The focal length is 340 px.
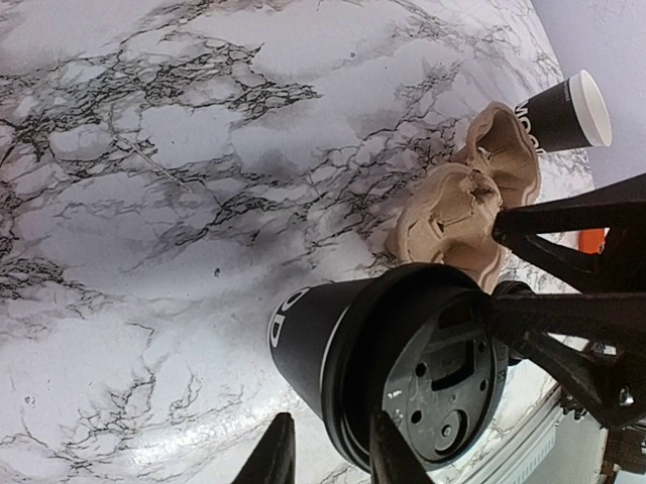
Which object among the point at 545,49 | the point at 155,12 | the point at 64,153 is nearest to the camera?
the point at 64,153

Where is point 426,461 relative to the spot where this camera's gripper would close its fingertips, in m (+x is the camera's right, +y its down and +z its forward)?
(0.034, 0.024, 0.011)

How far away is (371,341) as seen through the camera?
106 millimetres

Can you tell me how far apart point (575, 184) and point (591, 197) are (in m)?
0.46

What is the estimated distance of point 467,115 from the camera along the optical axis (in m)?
0.31

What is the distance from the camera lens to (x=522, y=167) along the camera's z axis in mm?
299

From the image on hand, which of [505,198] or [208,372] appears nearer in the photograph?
[208,372]

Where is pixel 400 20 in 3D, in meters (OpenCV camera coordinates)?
(0.070, -0.225, 0.280)

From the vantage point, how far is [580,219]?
0.10 m

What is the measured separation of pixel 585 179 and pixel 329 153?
1.702 ft

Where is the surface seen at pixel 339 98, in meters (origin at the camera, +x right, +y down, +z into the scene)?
(0.008, -0.113, 0.240)

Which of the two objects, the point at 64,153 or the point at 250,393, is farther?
the point at 250,393

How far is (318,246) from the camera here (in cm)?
22.4

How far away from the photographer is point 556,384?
39.0 centimetres

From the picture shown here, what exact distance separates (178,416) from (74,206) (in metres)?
0.14

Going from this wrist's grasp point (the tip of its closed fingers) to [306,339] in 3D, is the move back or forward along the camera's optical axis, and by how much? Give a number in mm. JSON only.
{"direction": "forward", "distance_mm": 42}

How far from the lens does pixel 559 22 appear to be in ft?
1.62

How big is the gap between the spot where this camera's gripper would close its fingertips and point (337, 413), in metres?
0.008

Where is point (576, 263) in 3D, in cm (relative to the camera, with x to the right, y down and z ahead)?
(11.2, 0.7, 12.7)

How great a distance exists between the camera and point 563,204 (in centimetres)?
10.9

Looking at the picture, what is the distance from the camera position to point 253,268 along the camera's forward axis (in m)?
0.20

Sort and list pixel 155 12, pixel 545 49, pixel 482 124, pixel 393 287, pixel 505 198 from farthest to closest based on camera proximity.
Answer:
pixel 545 49 > pixel 505 198 > pixel 482 124 > pixel 155 12 > pixel 393 287

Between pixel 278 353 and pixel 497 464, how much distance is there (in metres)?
0.34

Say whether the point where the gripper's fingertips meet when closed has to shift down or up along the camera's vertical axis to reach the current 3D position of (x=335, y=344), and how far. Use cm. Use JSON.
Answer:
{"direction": "up", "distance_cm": 2.2}

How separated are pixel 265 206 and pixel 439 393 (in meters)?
0.15

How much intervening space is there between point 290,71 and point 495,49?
0.32 metres

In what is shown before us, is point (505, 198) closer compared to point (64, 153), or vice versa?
point (64, 153)
